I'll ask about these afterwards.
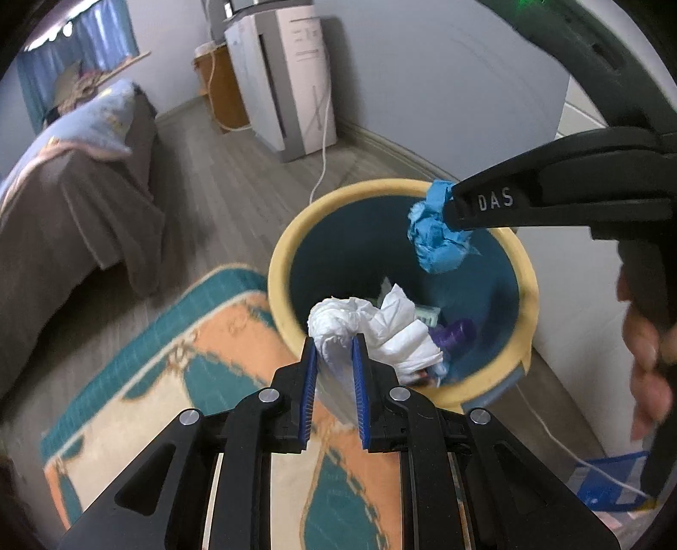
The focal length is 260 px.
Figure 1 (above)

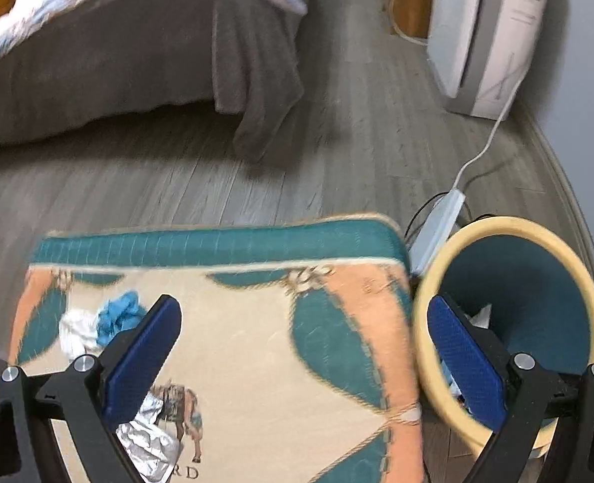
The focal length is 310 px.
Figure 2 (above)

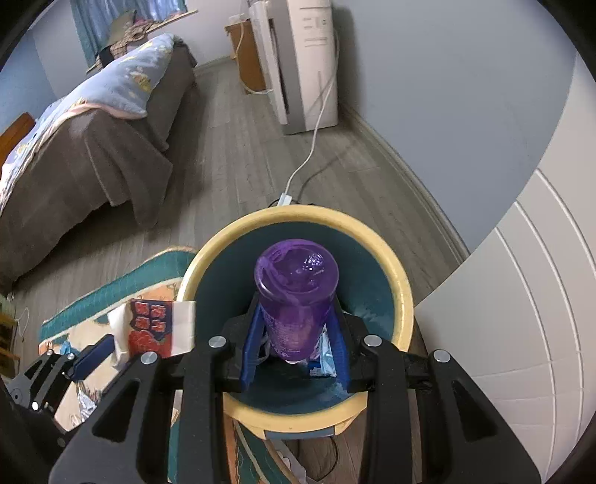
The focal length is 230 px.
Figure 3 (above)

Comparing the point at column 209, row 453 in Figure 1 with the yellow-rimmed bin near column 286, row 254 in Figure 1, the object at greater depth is the yellow-rimmed bin near column 286, row 254 in Figure 1.
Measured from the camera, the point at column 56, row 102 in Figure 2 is 683 millimeters away.
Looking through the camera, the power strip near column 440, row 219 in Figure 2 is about 536 millimeters away.
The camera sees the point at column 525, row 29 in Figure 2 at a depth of 498 millimeters.
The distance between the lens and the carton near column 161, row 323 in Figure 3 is 149 millimeters.
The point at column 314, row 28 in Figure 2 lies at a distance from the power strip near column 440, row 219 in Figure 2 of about 1180 millimeters.
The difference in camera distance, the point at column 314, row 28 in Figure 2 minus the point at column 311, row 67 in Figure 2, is 220 millimeters.
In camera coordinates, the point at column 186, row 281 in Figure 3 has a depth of 244 millimeters.
